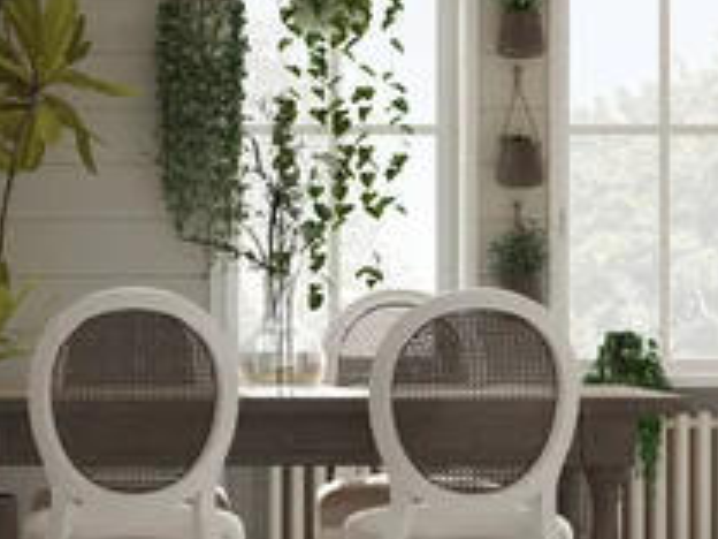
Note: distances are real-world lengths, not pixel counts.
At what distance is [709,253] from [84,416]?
4.28m

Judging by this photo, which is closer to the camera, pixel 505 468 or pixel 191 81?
pixel 505 468

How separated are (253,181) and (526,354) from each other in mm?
3672

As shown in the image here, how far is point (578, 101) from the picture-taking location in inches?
344

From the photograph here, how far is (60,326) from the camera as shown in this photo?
4.88 metres

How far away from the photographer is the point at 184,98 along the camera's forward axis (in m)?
8.30

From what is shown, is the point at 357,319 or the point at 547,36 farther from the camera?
the point at 547,36

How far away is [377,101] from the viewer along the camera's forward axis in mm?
8597

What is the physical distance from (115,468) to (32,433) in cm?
25

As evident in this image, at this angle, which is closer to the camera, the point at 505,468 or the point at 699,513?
the point at 505,468

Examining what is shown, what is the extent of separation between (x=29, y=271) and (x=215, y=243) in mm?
672

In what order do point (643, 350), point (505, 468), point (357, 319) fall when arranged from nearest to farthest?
point (505, 468), point (357, 319), point (643, 350)

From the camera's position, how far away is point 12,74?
25.3 feet

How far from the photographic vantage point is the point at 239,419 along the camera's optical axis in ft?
17.5

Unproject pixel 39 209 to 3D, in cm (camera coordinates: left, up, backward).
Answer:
(112, 21, -835)

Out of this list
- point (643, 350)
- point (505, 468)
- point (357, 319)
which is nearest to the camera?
point (505, 468)

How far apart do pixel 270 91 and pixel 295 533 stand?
159cm

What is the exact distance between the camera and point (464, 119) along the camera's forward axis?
853 cm

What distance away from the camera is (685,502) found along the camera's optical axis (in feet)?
27.9

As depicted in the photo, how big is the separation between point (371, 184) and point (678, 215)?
1.16 meters

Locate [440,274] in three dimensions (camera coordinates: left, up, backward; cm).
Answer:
(-29, -2, -868)

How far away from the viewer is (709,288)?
878 cm

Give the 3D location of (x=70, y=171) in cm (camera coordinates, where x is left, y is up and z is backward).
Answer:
(101, 35, -837)
